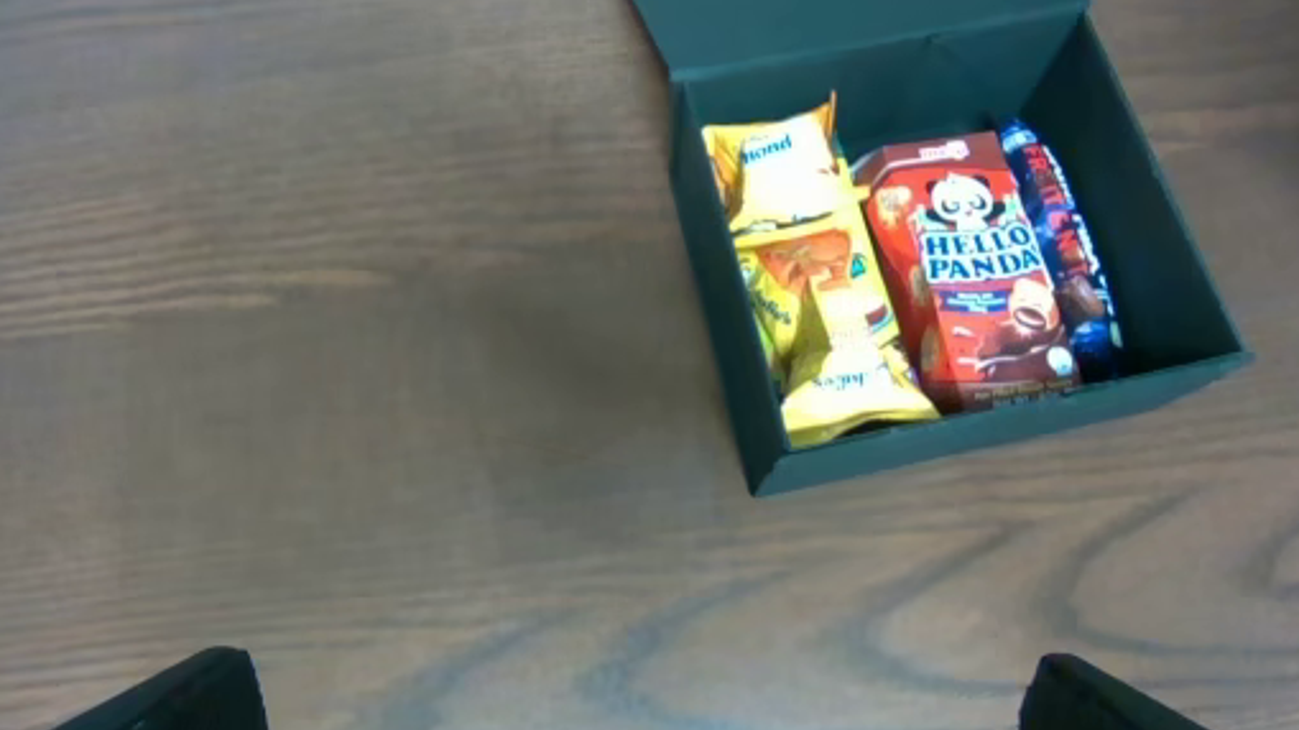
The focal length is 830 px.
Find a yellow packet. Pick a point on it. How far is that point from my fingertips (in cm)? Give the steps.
Where the fingertips would meet: pixel (626, 697), depth ~ 9.5 cm
Yellow packet: pixel (784, 187), depth ~ 37.4 cm
Ahead = object depth - fingertip depth = 37.4 - 9.5 = 27.9 cm
Right of the fingertips ~ 6.9 cm
Down from the fingertips ~ -13.2 cm
Straight-line distance = sqrt(ahead**2 + right**2 + down**2) = sqrt(27.9**2 + 6.9**2 + (-13.2)**2) = 31.6 cm
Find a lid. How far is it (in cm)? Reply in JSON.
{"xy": [743, 3], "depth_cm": 40.6}
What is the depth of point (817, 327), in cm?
34.5
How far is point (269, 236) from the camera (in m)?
0.44
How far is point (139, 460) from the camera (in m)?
0.41
